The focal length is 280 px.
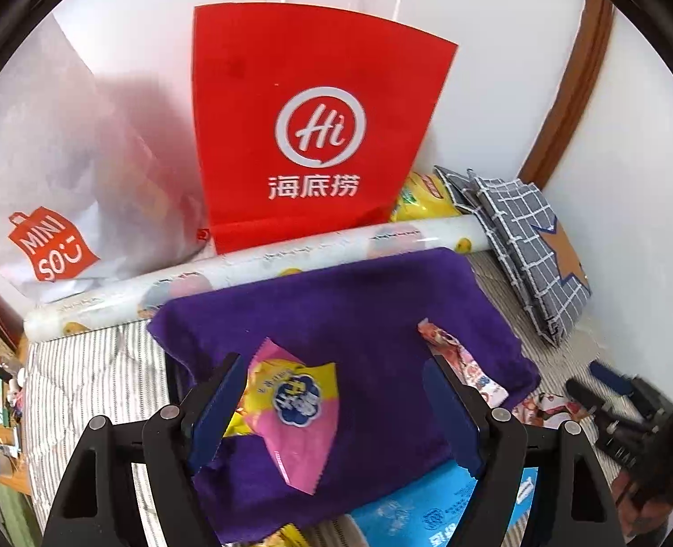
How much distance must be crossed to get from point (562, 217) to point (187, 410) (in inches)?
29.61

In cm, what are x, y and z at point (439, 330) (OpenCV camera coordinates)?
(10.5, 5.8, 26.3)

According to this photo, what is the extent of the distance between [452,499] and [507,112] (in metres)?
0.602

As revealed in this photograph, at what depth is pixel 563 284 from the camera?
35.8 centimetres

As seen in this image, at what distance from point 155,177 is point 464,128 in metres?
0.481

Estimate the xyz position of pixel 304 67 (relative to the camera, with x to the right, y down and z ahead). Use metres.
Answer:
(-0.025, -0.167, 0.175)

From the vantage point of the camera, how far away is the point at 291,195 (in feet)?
0.903

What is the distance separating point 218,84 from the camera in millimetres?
161

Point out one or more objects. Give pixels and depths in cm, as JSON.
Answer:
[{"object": "towel", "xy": [330, 303], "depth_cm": 28.3}]

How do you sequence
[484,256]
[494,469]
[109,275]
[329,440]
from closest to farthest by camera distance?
[494,469], [329,440], [109,275], [484,256]

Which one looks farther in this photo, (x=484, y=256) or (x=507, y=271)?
(x=484, y=256)

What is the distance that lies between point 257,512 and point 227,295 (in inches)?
7.53

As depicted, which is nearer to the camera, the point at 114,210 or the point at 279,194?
the point at 114,210

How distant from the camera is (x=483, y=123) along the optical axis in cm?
40.8

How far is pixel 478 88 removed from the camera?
0.341 metres

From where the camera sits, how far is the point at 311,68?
177 millimetres

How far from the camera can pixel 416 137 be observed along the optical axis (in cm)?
25.8

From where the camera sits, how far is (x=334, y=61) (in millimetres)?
177
